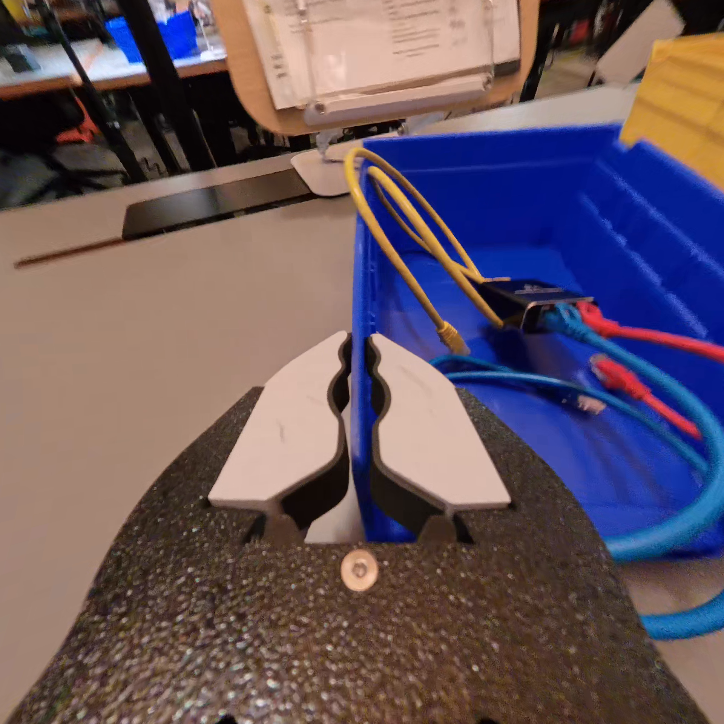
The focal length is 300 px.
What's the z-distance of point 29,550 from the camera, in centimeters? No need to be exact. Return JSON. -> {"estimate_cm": 18}
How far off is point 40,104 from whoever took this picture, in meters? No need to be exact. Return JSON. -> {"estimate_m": 1.26}
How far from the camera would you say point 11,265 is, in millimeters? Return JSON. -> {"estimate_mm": 359}
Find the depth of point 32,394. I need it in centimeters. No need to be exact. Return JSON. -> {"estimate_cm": 24}
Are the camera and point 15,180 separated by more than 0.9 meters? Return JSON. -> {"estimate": true}
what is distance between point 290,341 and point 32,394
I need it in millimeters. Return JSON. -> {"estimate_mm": 209}
